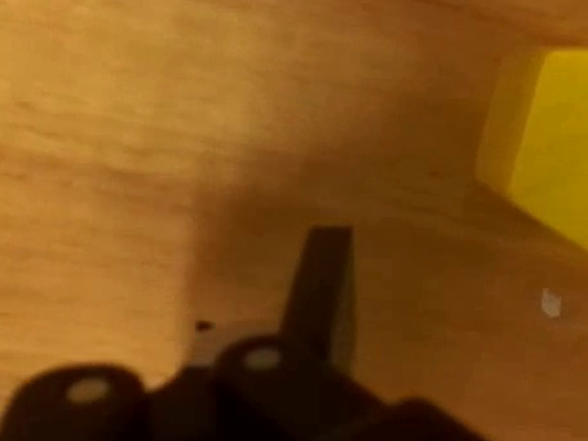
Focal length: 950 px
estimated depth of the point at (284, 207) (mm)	200
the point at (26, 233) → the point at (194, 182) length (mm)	35
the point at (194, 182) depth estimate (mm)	200
